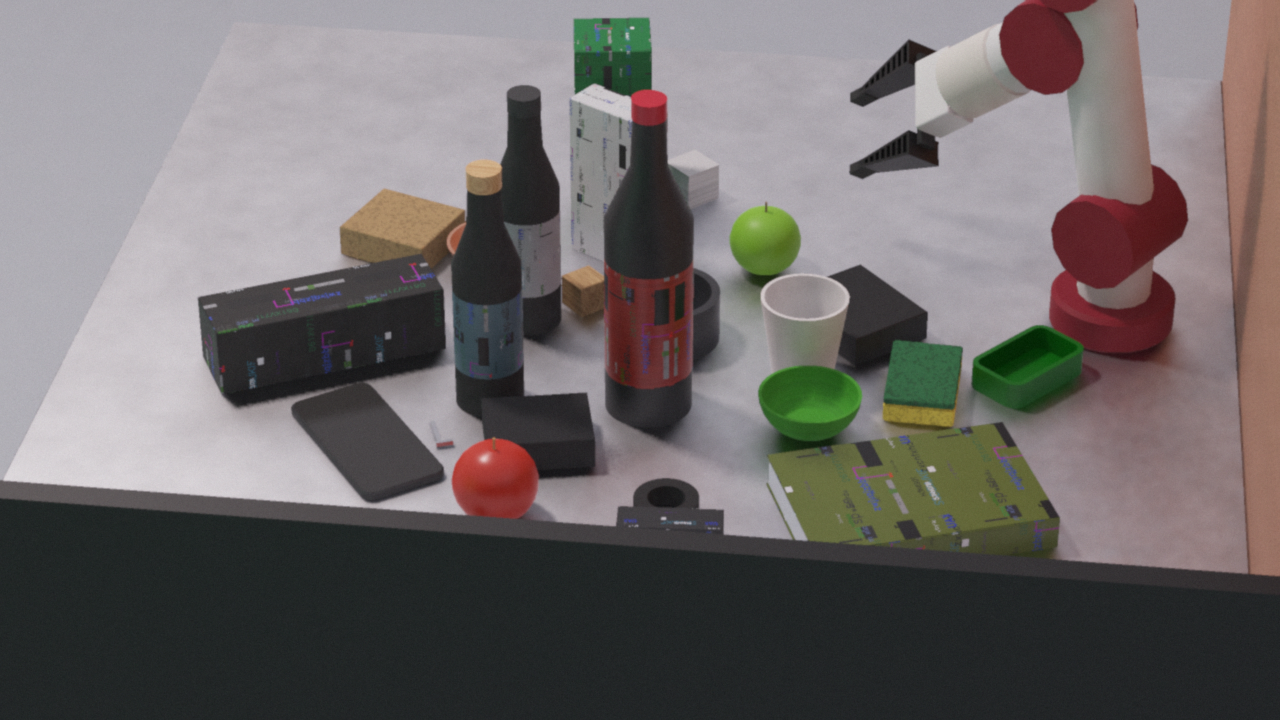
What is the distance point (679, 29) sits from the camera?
4913mm

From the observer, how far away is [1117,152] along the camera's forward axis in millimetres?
2765

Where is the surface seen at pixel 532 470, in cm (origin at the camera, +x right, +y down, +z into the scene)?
(-8.8, 9.0, 260.5)

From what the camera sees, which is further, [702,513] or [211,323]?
[211,323]

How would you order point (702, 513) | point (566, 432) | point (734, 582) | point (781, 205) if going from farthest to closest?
point (781, 205) → point (566, 432) → point (702, 513) → point (734, 582)

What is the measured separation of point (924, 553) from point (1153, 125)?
4.100 ft

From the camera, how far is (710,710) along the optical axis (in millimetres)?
2116

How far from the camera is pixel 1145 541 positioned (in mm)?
2606

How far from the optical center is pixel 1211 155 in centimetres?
314.2

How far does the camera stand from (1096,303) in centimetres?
284.4

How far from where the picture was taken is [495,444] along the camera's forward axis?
2598 millimetres

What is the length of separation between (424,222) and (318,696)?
895 mm

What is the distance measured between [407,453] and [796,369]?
1.134 feet

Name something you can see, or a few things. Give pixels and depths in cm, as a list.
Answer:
- phone [367, 441]: 271.1 cm
- bowl [809, 401]: 276.4 cm

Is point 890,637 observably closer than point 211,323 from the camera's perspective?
Yes

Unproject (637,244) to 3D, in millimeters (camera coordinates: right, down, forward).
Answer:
(-2, -96, 2644)

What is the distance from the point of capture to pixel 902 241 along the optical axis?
300.4cm
